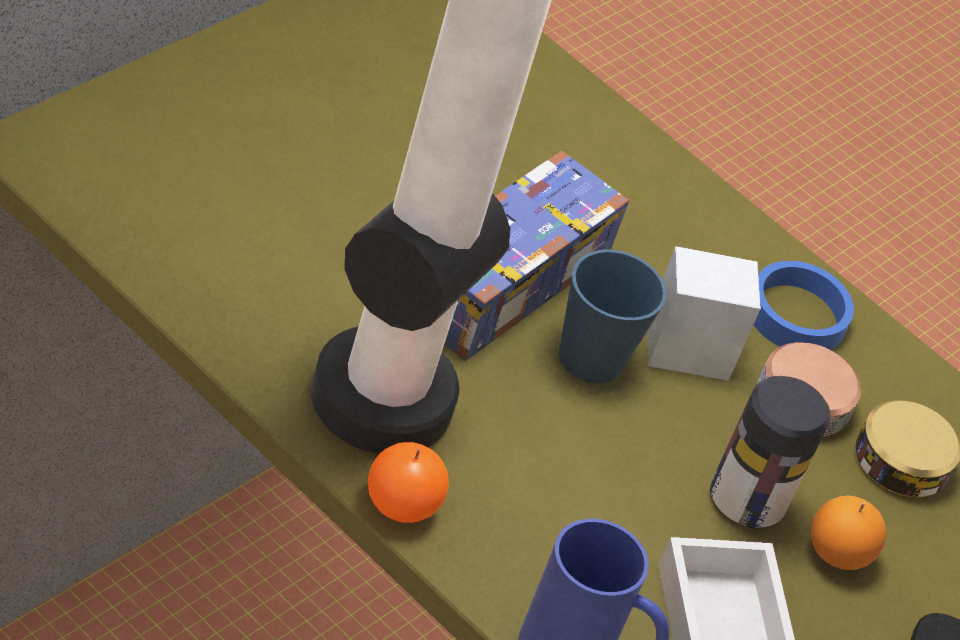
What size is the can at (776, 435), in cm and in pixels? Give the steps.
True size ≈ 13.2 cm
Opposite edges: (735, 521), (803, 381)
Apparent size = sqrt((803 - 735)^2 + (521 - 381)^2) = 156 px
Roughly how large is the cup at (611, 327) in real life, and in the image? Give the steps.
True size ≈ 11.2 cm
Opposite edges: (602, 382), (624, 252)
Apparent size = sqrt((624 - 602)^2 + (382 - 252)^2) = 132 px
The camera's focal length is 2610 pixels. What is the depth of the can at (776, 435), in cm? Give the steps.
Distance = focal length * true size / apparent size = 2610 * 13.2 / 156 = 220.8 cm
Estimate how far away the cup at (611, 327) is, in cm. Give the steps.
Distance = focal length * true size / apparent size = 2610 * 11.2 / 132 = 221.5 cm
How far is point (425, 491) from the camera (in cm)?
201.9
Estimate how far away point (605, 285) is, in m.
2.211
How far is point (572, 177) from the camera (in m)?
2.274
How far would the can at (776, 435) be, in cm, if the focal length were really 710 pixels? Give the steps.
Distance = focal length * true size / apparent size = 710 * 13.2 / 156 = 60.1 cm
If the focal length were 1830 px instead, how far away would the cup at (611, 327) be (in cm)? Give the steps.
Distance = focal length * true size / apparent size = 1830 * 11.2 / 132 = 155.3 cm
